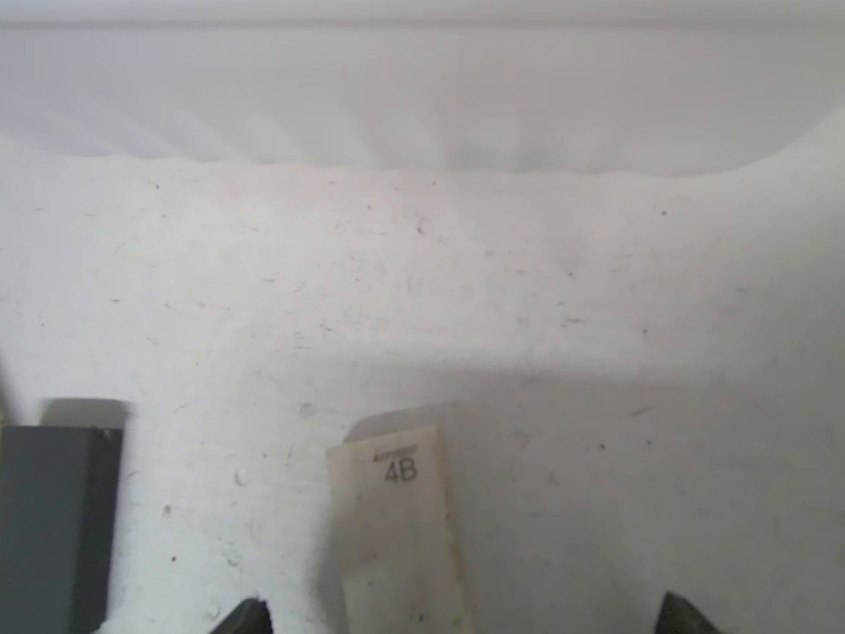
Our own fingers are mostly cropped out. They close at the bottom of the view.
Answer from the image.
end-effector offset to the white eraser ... 0.5 inches left, 0.3 inches up and 0.4 inches forward
